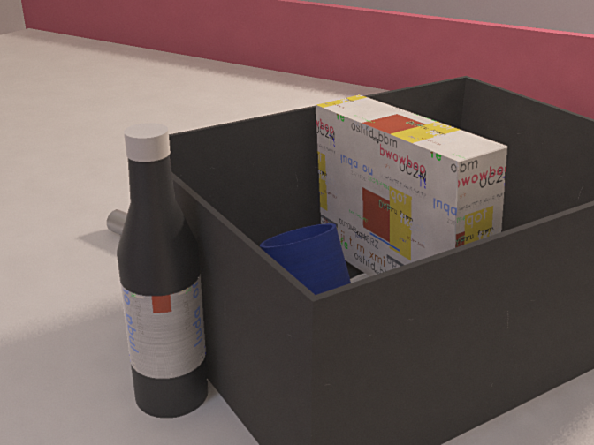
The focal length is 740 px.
1. Relative to the camera, is the box at x=404, y=183 farther off than the bottle at x=160, y=283? True or false?
true
2. Which is further off, the spot at x=29, y=151 or the spot at x=465, y=390?
the spot at x=29, y=151
3. Relative to the spot at x=307, y=283, how far back does the spot at x=529, y=217 sit?
19.7 cm
4. Is it more than 70 cm from the camera to the spot at x=224, y=320? True or false?
false
5. Which is at a greater distance from the camera, the spot at x=322, y=79 or the spot at x=301, y=430?
the spot at x=322, y=79
6. Estimate the real-world distance between the box at x=404, y=183 and the bottle at x=160, y=283.
23.0 cm
7. In the actual world, the spot at x=465, y=390 is how far from the spot at x=529, y=217?
31.4 cm
8. Work out how far the spot at x=224, y=320 is from the spot at x=301, y=430.
11.4 cm
